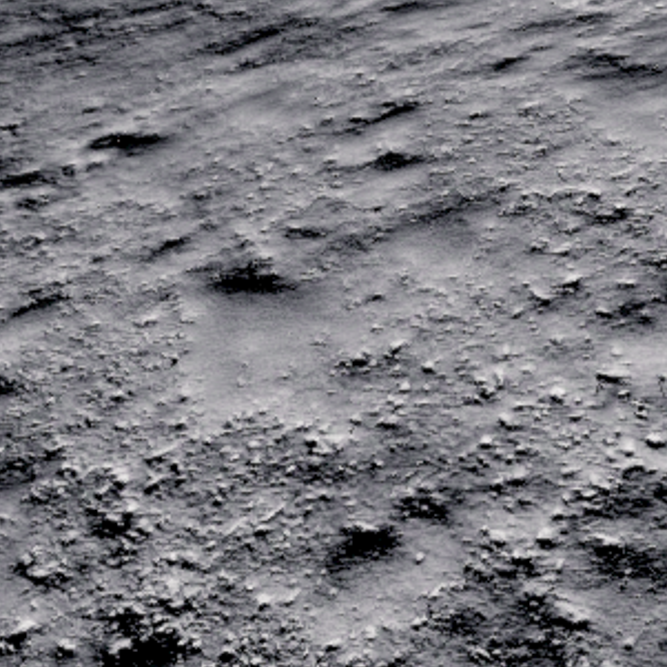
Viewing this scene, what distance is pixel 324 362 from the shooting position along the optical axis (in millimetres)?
5117

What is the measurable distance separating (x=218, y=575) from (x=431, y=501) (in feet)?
4.23

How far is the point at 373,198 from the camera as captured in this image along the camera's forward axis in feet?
21.3

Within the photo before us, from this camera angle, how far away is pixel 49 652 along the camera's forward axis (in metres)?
4.14

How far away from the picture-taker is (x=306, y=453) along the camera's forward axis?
455 centimetres

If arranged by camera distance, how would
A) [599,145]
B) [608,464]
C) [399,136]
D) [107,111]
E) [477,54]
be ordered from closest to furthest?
[608,464], [599,145], [399,136], [477,54], [107,111]

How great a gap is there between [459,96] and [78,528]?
548 centimetres

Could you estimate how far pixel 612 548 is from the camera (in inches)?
134

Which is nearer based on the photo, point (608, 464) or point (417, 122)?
point (608, 464)

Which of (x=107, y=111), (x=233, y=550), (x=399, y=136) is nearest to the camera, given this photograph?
(x=233, y=550)

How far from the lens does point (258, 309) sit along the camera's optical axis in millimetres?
5848

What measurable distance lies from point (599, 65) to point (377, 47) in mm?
3116

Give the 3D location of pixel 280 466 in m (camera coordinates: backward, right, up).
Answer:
(-4.55, -0.31, -0.85)

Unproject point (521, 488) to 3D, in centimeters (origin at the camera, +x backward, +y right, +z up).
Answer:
(-382, 106, -86)

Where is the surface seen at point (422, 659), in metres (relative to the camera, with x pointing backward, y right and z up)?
(-3.35, 0.44, -1.57)

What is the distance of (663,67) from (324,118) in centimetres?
356

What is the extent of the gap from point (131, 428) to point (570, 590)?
331 cm

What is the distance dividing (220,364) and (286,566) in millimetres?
1931

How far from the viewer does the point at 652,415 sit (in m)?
3.86

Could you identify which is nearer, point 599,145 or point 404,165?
point 599,145

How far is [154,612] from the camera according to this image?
4.08 m

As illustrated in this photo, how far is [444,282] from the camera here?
531 centimetres

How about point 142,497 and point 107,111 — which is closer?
point 142,497
